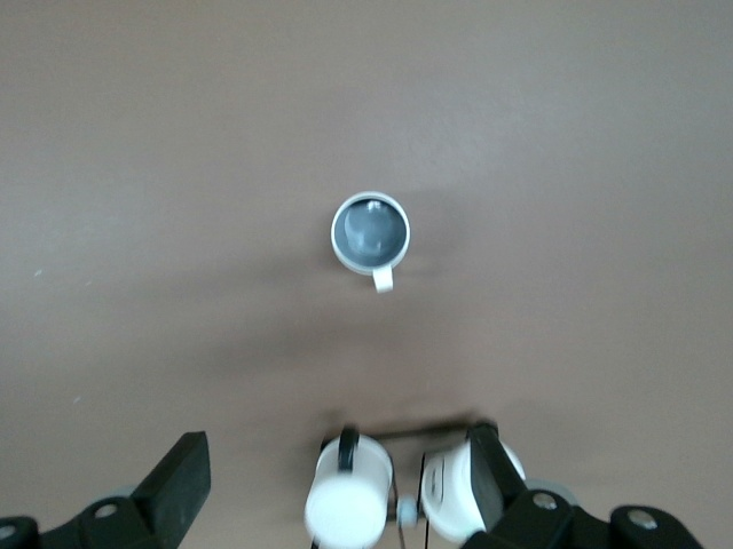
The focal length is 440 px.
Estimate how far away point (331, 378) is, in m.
0.597
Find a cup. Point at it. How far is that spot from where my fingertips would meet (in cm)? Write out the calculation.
Where the fingertips would meet: at (340, 437), depth: about 16.4 cm
Cup: at (347, 500), depth: about 47.1 cm
Ahead = object depth - fingertip depth = 47.1 - 16.4 = 30.7 cm
Right of the fingertips: about -1.3 cm
Down from the fingertips: about 18.0 cm
Straight-line distance = sqrt(ahead^2 + right^2 + down^2) = sqrt(30.7^2 + (-1.3)^2 + 18.0^2) = 35.6 cm
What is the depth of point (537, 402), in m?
0.586
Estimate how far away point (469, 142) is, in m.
0.528
